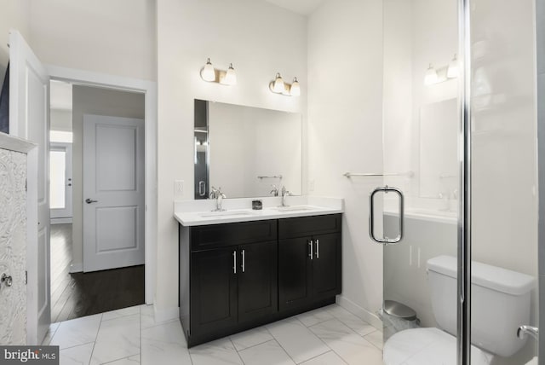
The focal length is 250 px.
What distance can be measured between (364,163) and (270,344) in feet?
5.29

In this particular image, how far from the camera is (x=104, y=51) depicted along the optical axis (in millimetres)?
2223

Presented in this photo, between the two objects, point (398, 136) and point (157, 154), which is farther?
point (157, 154)

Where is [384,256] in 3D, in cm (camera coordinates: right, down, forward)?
(66, 43, 149)

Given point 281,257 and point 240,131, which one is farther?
point 240,131

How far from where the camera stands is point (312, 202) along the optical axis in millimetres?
2805

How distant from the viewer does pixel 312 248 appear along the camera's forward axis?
228 centimetres

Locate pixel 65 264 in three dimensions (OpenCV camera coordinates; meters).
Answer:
(-2.85, 1.13, 3.50)

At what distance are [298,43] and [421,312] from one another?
2.80 meters

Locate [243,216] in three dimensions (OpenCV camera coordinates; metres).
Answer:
(-0.23, 0.26, 1.97)

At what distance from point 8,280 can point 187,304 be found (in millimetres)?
1016

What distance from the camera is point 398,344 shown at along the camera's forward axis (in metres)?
1.24

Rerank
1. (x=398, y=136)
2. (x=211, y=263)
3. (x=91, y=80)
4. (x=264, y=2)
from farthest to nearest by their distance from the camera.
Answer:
(x=264, y=2)
(x=91, y=80)
(x=211, y=263)
(x=398, y=136)

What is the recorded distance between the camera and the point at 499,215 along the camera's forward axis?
86cm

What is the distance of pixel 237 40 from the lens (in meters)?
2.54

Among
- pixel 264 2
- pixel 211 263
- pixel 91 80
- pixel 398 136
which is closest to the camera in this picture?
pixel 398 136

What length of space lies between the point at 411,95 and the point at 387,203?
61 cm

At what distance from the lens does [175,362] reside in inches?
65.2

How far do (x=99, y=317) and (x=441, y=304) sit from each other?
2.55 metres

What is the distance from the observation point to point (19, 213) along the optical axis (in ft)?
3.99

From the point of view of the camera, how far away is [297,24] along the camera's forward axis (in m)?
2.88

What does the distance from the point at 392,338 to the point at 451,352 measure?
0.36 metres

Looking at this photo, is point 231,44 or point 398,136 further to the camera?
point 231,44
